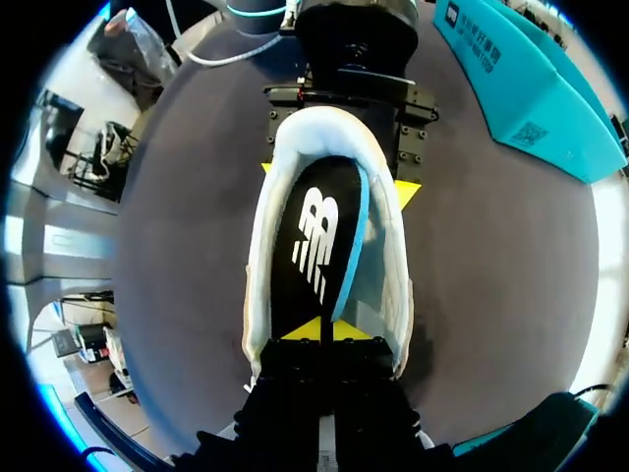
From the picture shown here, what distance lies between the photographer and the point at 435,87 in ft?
0.62

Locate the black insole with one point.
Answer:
(314, 236)

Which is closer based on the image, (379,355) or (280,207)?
(379,355)

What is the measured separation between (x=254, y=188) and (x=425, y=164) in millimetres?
180

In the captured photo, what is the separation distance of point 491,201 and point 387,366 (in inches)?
8.08

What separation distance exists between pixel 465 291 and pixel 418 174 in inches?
4.82

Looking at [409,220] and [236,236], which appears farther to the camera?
[236,236]

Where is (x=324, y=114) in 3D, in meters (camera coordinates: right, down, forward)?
(-0.002, -0.055, 0.078)

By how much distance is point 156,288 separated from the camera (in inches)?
8.58

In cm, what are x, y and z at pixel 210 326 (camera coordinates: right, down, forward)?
(-13.7, 10.0, 19.9)

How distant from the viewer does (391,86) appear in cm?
10.9

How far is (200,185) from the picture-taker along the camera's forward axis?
0.22 meters

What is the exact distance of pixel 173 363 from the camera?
20.3 centimetres

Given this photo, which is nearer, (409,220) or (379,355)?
(379,355)

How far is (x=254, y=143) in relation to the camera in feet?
0.70

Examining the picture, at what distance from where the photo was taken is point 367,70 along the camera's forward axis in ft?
0.34

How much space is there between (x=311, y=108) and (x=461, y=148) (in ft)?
0.62

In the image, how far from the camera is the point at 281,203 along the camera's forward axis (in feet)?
0.36
